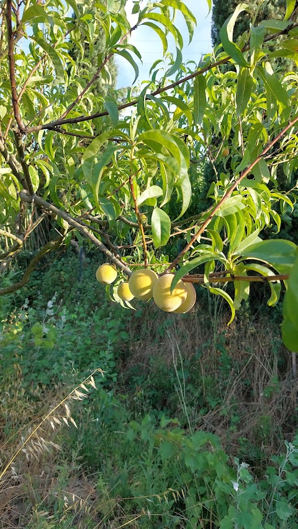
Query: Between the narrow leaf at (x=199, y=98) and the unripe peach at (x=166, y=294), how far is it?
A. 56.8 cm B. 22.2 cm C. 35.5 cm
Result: C
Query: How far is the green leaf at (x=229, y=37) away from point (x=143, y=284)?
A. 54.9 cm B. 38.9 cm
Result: B
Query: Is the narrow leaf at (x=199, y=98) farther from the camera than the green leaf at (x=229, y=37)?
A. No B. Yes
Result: B
